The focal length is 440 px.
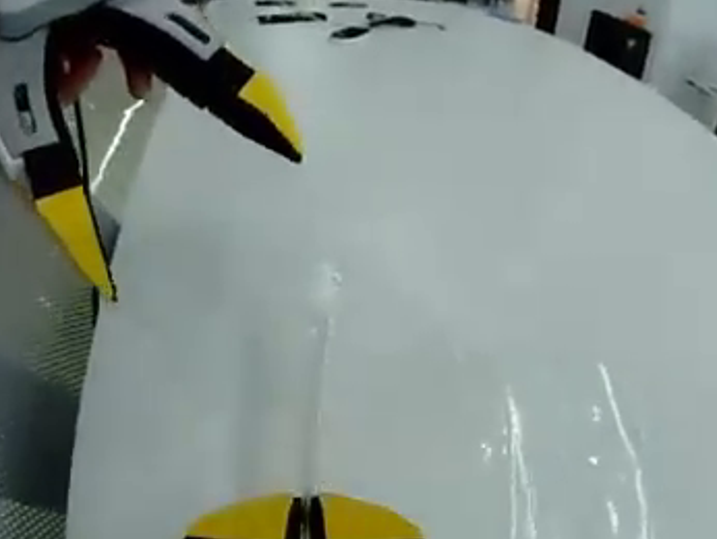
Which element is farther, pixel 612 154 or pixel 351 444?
pixel 612 154

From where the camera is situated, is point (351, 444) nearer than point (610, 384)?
Yes

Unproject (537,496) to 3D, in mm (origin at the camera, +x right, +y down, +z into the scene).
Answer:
(94, 112, 187)

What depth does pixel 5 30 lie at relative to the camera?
4.76 inches

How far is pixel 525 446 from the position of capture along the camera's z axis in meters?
0.208

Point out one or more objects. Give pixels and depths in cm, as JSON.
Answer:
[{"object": "bag", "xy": [568, 477], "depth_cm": 19.5}]

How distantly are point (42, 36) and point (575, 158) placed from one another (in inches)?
21.25

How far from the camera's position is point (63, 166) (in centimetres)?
15.1

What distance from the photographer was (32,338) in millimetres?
196

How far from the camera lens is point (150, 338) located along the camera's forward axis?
229 mm

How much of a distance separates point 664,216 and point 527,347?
0.325 m

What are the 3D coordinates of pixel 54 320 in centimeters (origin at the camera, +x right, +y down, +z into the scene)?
(-18.2, 3.0, 21.8)

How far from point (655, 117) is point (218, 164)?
927mm

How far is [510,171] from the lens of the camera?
0.430m

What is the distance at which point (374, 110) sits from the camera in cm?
50.4

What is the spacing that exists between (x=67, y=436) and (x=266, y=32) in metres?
0.851

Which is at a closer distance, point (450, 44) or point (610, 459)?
point (610, 459)

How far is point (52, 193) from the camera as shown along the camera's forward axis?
0.491 ft
